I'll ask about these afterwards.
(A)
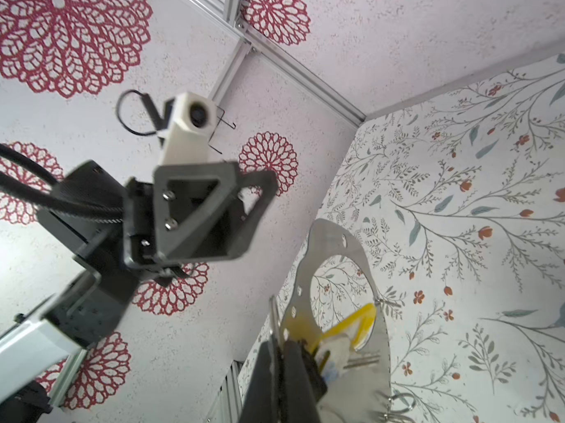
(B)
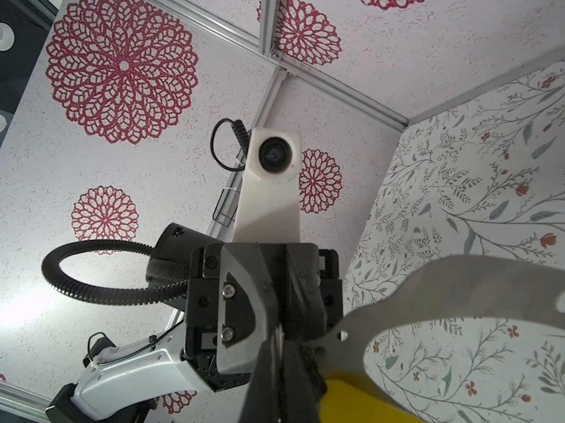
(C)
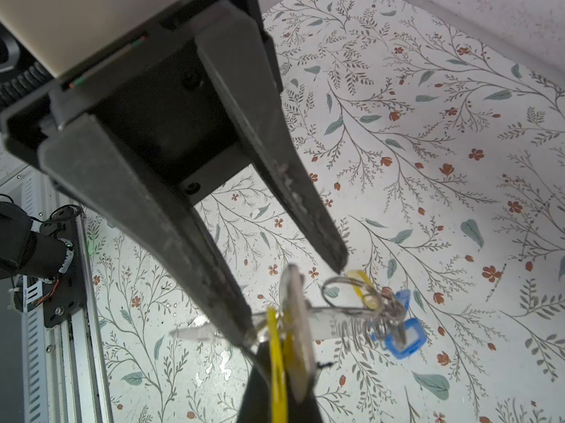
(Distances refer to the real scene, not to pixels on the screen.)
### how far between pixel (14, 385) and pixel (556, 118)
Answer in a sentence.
The segment joining pixel (14, 385) and pixel (556, 118) has a length of 826 millimeters.

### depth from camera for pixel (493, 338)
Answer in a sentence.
The camera sees pixel (493, 338) at a depth of 283 millimeters.

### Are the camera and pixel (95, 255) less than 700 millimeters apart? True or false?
true

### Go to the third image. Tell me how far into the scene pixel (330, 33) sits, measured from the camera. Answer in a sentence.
From where the picture was taken, pixel (330, 33) is about 510 millimeters away.

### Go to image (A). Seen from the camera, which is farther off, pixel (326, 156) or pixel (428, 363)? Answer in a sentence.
Of the two, pixel (326, 156) and pixel (428, 363), the farther is pixel (326, 156).

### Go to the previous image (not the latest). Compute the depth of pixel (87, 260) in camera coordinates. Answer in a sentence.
The range from the camera to pixel (87, 260) is 722 millimeters.

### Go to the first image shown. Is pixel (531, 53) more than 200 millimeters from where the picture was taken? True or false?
true

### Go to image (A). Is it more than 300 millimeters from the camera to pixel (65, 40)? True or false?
true

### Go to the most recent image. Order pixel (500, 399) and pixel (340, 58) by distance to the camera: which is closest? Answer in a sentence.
In the comparison between pixel (500, 399) and pixel (340, 58), the closer to the camera is pixel (500, 399).

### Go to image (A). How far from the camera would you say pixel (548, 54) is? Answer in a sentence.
The estimated depth of pixel (548, 54) from the camera is 345 millimeters.

